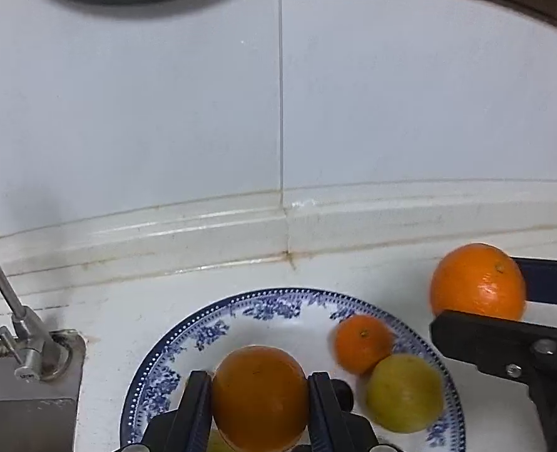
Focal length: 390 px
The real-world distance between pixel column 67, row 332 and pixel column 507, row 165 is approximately 18.5 inches.
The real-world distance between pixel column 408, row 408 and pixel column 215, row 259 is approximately 8.5 inches.
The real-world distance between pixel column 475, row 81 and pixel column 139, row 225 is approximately 13.1 inches.
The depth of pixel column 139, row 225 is 12.6 inches.
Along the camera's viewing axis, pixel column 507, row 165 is 14.6 inches out.
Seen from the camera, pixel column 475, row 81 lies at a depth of 12.1 inches.
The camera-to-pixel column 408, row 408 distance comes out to 7.4 inches.
